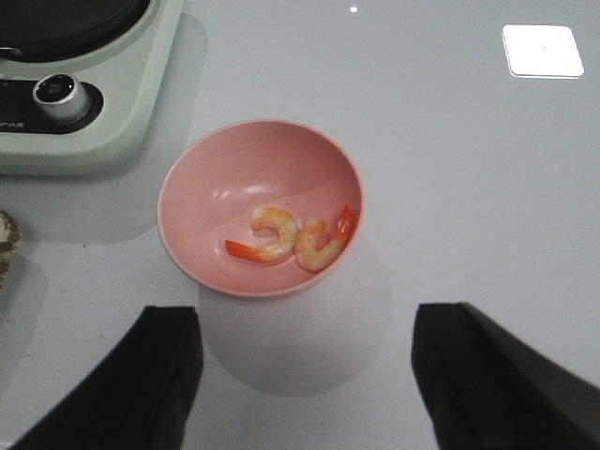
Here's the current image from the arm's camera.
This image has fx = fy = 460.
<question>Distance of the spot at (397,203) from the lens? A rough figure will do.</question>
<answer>Around 14 inches.</answer>
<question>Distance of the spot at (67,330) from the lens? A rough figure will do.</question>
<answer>Around 13 inches.</answer>
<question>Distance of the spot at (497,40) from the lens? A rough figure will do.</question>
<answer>Around 18 inches.</answer>
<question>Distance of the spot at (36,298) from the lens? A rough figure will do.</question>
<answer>Around 13 inches.</answer>
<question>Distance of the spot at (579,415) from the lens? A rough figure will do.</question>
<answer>Around 3 inches.</answer>
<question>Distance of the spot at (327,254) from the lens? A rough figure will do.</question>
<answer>Around 12 inches.</answer>
